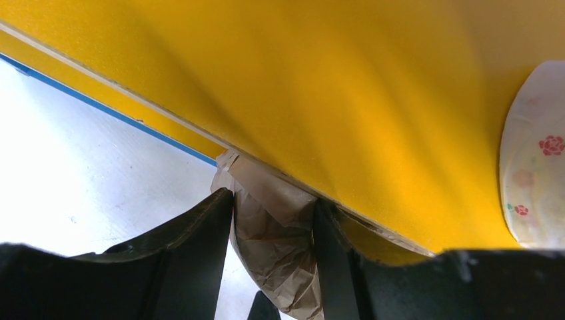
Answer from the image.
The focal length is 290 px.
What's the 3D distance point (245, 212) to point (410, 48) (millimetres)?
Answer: 99 mm
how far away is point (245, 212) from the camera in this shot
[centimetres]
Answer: 13.2 cm
